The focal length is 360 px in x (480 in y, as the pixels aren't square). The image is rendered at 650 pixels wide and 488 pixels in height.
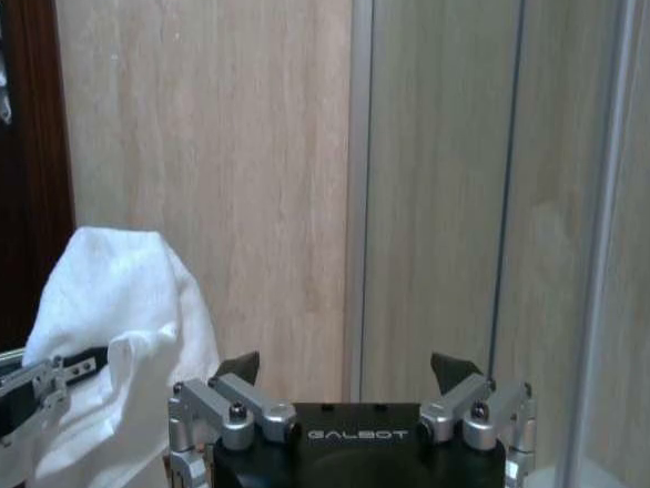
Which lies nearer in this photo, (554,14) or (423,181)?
(554,14)

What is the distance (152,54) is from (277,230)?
1.004 ft

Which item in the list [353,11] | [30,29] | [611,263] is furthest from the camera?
[353,11]

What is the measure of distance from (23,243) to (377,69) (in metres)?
0.68

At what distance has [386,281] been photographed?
63.5 centimetres

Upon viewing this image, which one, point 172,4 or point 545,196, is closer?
point 545,196

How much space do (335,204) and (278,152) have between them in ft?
0.45

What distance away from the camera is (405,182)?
0.57m

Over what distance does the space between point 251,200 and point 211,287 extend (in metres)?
0.14

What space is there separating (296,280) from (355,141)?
23.6cm

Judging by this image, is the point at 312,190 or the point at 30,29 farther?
the point at 312,190

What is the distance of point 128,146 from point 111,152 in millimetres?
26

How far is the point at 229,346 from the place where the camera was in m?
0.71

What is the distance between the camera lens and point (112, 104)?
584 mm

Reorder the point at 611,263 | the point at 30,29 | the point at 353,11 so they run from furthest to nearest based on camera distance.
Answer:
the point at 353,11 → the point at 30,29 → the point at 611,263

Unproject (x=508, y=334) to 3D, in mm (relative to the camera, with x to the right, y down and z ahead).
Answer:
(199, 73, 392)

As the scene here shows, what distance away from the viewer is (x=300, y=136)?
0.69 meters

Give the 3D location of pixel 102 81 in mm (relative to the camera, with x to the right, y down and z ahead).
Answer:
(-354, -194, 575)

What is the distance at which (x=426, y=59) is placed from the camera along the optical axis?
1.691 ft

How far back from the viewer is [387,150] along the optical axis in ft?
2.04

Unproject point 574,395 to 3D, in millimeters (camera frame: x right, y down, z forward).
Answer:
(236, 108, 340)

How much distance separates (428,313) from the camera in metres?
0.52

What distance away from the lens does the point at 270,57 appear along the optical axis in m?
0.65
